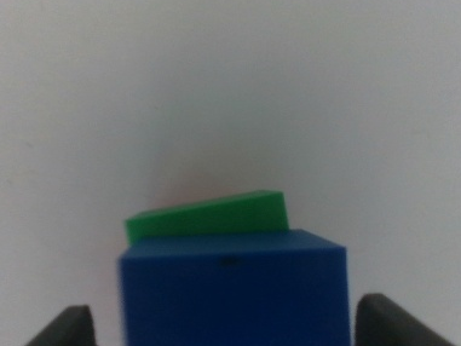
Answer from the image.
* **the blue cube @ (236,335) depth from viewpoint:** 0.11 m
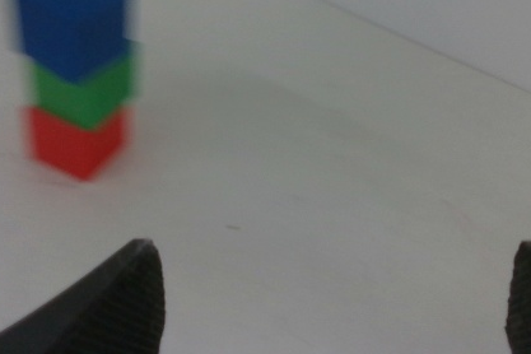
* **the blue cube @ (73,13) depth from viewpoint:** 0.34 m
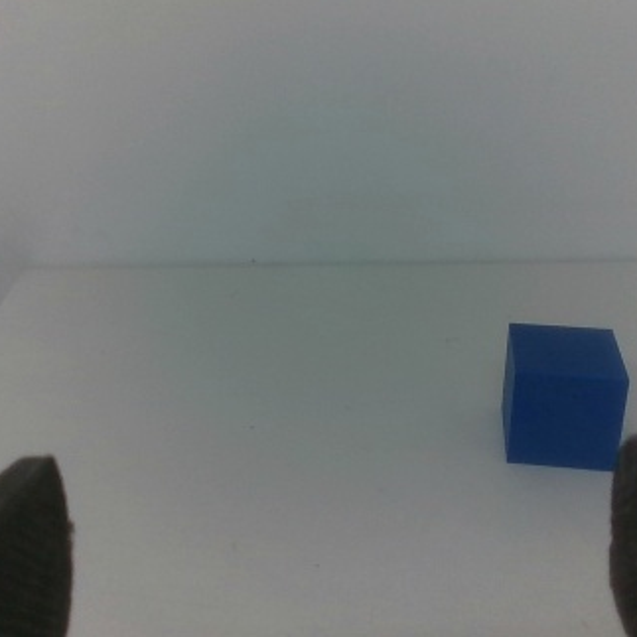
* **the blue cube depth from viewpoint:** 0.41 m
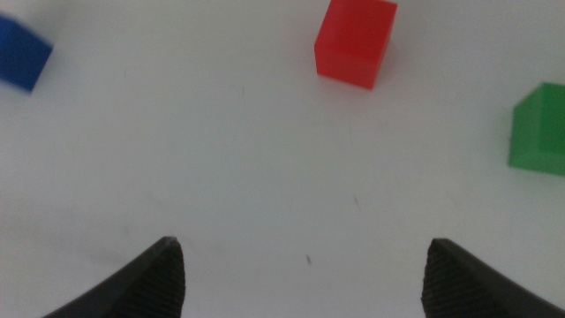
* **the red cube depth from viewpoint:** 0.30 m
